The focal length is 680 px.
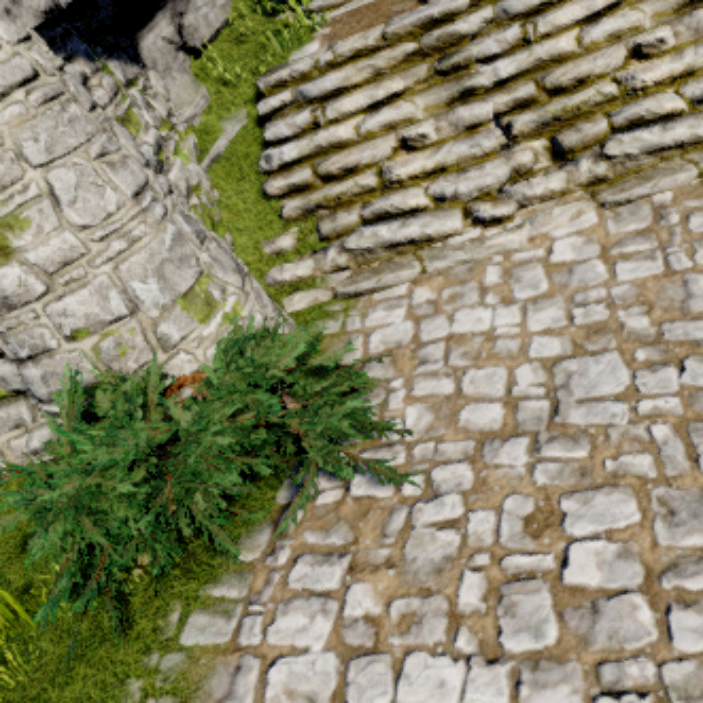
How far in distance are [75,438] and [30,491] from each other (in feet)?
1.19

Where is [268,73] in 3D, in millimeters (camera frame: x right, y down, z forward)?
(-975, -3339, 7880)

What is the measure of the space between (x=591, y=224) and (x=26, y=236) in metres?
4.42

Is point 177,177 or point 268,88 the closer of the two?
point 177,177

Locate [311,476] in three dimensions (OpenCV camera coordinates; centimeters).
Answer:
(-24, 78, 452)

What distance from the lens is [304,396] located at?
5.23 metres

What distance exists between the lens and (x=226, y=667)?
410 cm

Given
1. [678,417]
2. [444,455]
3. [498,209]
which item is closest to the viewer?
[678,417]

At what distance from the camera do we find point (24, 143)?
15.9 feet

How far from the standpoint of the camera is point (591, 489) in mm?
4033

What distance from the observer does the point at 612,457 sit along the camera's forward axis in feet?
13.6

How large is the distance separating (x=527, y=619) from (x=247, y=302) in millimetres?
3359

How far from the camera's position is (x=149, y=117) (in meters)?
6.94

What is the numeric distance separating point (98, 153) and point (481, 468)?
363 cm

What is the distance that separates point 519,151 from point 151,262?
136 inches

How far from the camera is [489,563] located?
155 inches

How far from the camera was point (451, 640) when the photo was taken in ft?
12.1

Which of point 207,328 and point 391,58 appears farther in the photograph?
point 391,58

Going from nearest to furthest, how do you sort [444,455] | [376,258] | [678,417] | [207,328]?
1. [678,417]
2. [444,455]
3. [207,328]
4. [376,258]

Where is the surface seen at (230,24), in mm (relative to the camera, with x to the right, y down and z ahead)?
(-1618, -4430, 8873)

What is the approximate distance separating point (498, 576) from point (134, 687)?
2.19m

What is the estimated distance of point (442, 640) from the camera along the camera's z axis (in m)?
3.71

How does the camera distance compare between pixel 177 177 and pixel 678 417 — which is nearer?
pixel 678 417
